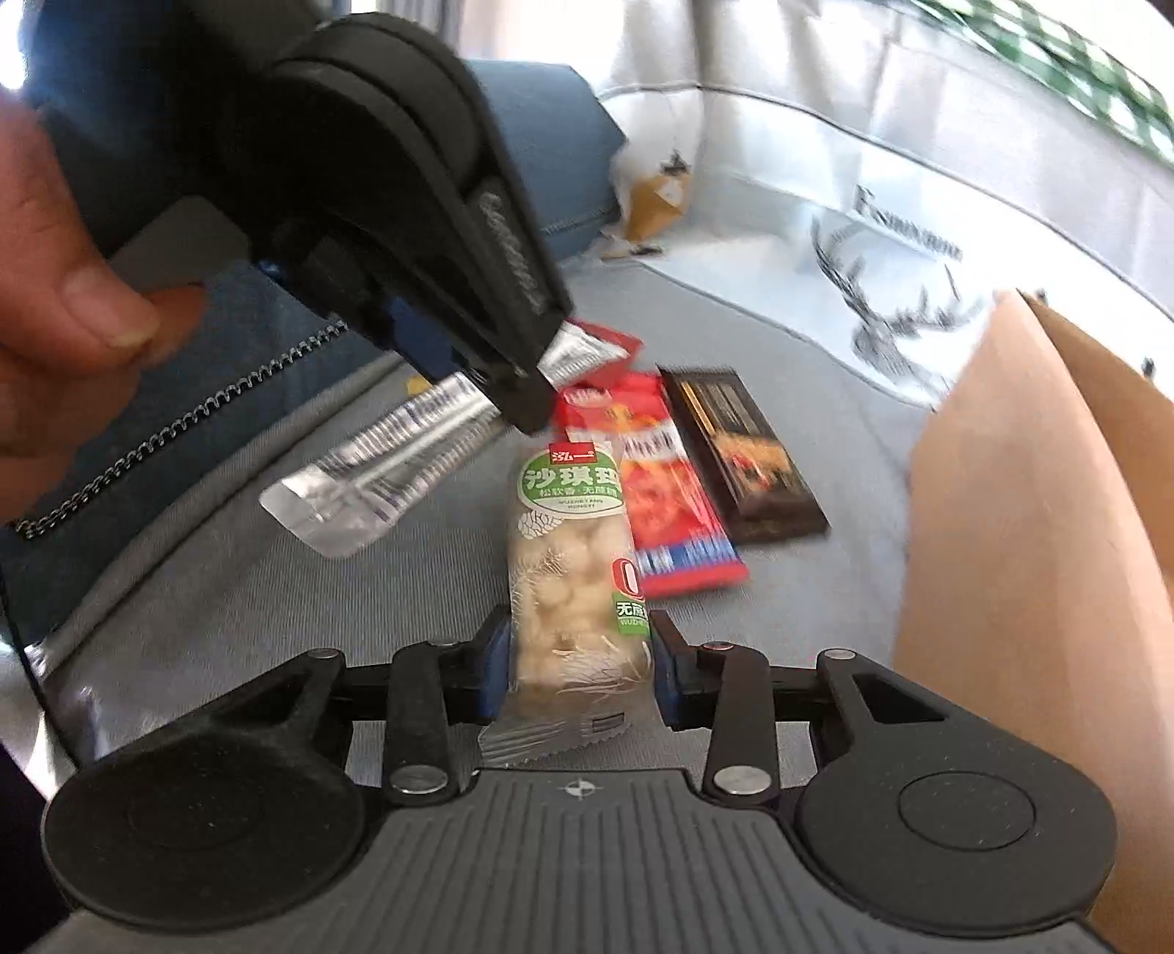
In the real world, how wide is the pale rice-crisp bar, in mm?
About 33 mm
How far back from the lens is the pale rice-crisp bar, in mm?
About 132 mm
